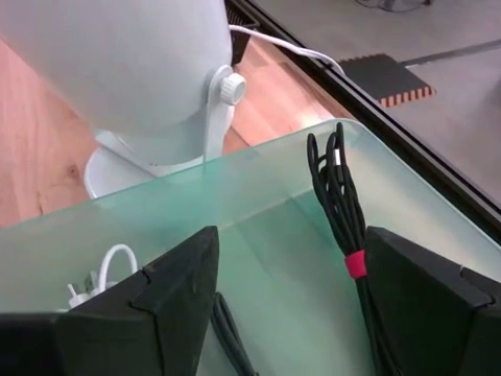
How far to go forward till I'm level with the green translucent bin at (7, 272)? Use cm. Roughly 5.0 cm ahead of the tips.
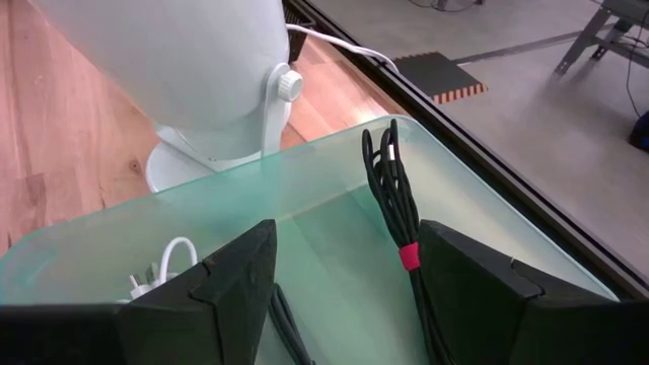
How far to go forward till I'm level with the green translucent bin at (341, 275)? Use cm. Roughly 9.8 cm ahead of the tips.
